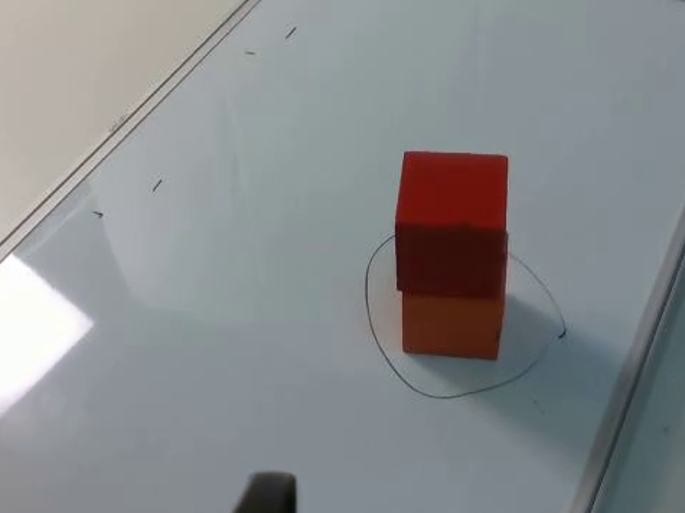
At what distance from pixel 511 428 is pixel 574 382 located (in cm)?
4.4

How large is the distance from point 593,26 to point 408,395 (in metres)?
0.36

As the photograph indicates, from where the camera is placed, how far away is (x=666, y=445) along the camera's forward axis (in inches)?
16.87

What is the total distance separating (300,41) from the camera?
69.6 centimetres

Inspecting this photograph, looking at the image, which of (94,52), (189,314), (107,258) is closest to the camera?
(189,314)

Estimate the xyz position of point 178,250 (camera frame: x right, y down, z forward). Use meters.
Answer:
(-0.102, -0.004, 0.546)

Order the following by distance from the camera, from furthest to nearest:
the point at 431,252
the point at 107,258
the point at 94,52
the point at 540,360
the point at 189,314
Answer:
1. the point at 94,52
2. the point at 107,258
3. the point at 189,314
4. the point at 540,360
5. the point at 431,252

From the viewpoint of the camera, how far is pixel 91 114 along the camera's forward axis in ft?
2.16

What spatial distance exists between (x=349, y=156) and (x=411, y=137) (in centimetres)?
4.5

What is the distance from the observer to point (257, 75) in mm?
669

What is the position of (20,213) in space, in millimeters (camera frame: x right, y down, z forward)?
(-214, -28, 587)

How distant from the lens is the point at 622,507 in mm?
407

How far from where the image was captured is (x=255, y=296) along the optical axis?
51.4 cm

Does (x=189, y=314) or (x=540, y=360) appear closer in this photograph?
(x=540, y=360)

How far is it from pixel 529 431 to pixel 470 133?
0.24 metres

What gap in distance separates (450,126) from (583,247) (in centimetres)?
13.9

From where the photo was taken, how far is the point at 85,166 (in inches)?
24.09

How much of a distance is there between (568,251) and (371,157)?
149mm

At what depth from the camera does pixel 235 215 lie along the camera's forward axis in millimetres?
564

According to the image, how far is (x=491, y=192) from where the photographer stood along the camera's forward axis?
407 mm

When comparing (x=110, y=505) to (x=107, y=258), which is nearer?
(x=110, y=505)

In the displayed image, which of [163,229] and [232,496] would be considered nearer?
[232,496]

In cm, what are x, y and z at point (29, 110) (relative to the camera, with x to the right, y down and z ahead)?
(-23.5, -11.0, 66.9)
